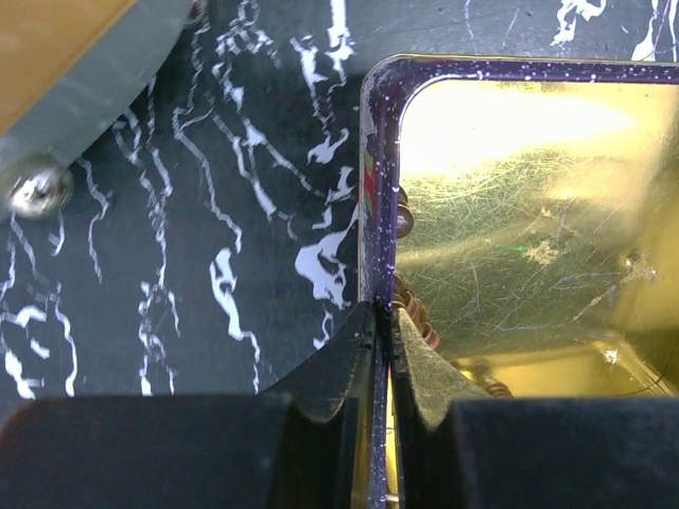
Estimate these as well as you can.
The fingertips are 94 millimeters off the table.
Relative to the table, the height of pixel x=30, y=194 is 63 millimeters.
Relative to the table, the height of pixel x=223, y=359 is 0 millimeters.
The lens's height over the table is 229 millimeters.
